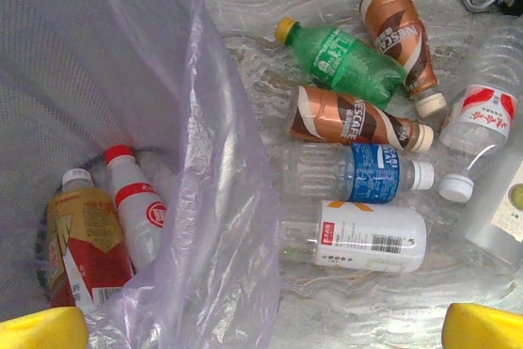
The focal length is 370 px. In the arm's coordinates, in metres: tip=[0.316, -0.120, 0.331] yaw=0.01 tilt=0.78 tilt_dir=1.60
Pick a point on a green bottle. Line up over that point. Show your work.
Green bottle: at (347, 55)
Spot straight below the gripper: (268, 316)
Offset right in the image ≈ 0.090 m
Offset up in the image ≈ 0.276 m
Image right, in the arm's axes = (cos(yaw), sin(yaw)) = (cos(0.01), sin(0.01)) = (1.000, 0.010)
Image up, in the arm's axes = (-sin(yaw), cos(yaw)) = (-0.010, 1.000)
Move = offset right × image right + offset up × image up = 0.090 × (1.000, 0.010) + 0.276 × (-0.010, 1.000) = (0.087, 0.277) m
New position = tip + move = (0.316, -0.120) + (0.087, 0.277) = (0.403, 0.157) m
Length of the move = √(0.087² + 0.277²) = 0.290 m
Lined up before the move (within 0.02 m)? 0.290 ≥ 0.02, so no
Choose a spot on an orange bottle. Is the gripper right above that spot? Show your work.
Orange bottle: at (84, 248)
Spot straight below the gripper: (268, 316)
Offset right in the image ≈ -0.164 m
Offset up in the image ≈ 0.058 m
Image right, in the arm's axes = (cos(yaw), sin(yaw)) = (cos(0.01), sin(0.01)) = (1.000, 0.010)
Image up, in the arm's axes = (-sin(yaw), cos(yaw)) = (-0.010, 1.000)
Move = offset right × image right + offset up × image up = -0.164 × (1.000, 0.010) + 0.058 × (-0.010, 1.000) = (-0.165, 0.056) m
New position = tip + move = (0.316, -0.120) + (-0.165, 0.056) = (0.151, -0.064) m
Length of the move = √((-0.165)² + 0.056²) = 0.174 m
Lined up (within 0.02 m)? 0.174 ≥ 0.02, so no
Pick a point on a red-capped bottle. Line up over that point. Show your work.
Red-capped bottle: at (140, 215)
Spot straight below the gripper: (268, 316)
Offset right in the image ≈ -0.127 m
Offset up in the image ≈ 0.096 m
Image right, in the arm's axes = (cos(yaw), sin(yaw)) = (cos(0.01), sin(0.01)) = (1.000, 0.010)
Image up, in the arm's axes = (-sin(yaw), cos(yaw)) = (-0.010, 1.000)
Move = offset right × image right + offset up × image up = -0.127 × (1.000, 0.010) + 0.096 × (-0.010, 1.000) = (-0.128, 0.095) m
New position = tip + move = (0.316, -0.120) + (-0.128, 0.095) = (0.188, -0.025) m
Length of the move = √((-0.128)² + 0.095²) = 0.159 m
Lined up before the move (within 0.02 m)? 0.159 ≥ 0.02, so no
